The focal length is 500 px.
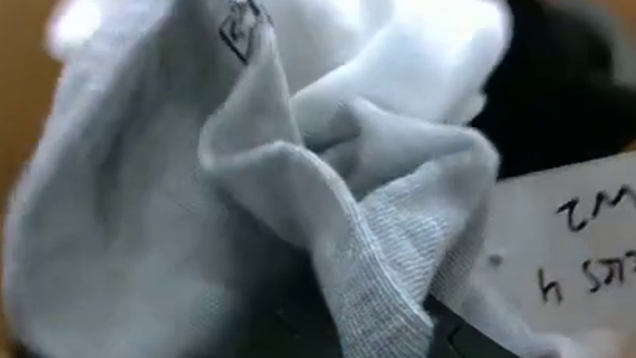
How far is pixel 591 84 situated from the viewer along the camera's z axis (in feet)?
0.527

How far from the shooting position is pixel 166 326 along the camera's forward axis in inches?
4.24

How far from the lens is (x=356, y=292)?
79 millimetres

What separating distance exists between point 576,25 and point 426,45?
0.079 meters

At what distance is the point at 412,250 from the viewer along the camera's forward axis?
9.4 centimetres

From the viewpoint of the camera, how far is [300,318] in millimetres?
74

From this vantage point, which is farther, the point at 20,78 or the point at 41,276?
the point at 20,78

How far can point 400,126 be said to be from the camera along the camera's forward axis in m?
0.112

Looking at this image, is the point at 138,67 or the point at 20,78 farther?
the point at 20,78

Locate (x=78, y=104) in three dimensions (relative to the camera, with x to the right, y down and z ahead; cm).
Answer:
(-5.3, -1.6, 10.9)

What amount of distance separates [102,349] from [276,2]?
0.089 m

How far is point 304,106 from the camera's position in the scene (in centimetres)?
11.5

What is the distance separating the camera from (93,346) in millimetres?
109

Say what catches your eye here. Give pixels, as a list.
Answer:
- paper tag (616, 233)
- pale grey-white sock (266, 211)

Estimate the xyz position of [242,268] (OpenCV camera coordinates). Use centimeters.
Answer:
(-1.7, 2.0, 11.0)

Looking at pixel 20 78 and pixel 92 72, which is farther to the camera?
pixel 20 78

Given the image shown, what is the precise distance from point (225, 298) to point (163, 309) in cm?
1.4

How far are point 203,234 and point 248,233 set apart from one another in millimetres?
10
